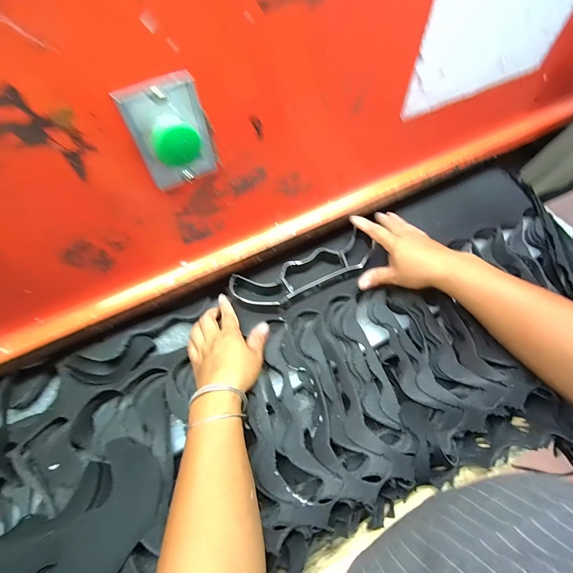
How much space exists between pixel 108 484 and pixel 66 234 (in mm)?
276

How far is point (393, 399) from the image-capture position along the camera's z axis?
0.390 meters

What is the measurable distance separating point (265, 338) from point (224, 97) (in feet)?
0.929

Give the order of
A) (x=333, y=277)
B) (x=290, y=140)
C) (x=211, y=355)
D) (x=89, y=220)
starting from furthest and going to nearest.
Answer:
(x=333, y=277) > (x=211, y=355) > (x=290, y=140) > (x=89, y=220)

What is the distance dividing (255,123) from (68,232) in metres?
0.209

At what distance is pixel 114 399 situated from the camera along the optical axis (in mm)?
431

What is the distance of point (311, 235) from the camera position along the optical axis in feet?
1.552

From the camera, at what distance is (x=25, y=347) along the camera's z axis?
1.236 feet

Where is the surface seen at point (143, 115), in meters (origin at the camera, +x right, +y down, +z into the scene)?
(-0.113, -0.135, 0.260)

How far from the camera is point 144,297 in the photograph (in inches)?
15.92

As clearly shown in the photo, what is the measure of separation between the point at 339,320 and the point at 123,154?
1.061 feet

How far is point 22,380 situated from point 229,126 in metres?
0.402

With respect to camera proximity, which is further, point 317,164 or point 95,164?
point 317,164

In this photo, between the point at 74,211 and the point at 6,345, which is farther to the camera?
the point at 6,345

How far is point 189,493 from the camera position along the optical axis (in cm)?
28.4

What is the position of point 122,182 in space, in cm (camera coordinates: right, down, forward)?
(-15.1, -9.5, 30.0)

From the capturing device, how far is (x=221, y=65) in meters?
0.262

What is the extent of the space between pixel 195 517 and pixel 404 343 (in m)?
0.313

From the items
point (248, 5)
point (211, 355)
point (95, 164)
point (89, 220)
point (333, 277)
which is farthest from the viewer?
point (333, 277)

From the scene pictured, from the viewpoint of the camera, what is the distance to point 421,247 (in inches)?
16.57

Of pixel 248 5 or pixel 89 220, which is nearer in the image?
pixel 248 5

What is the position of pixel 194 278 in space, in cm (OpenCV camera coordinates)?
(-12.0, -1.0, 42.1)

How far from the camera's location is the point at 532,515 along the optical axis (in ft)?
0.631
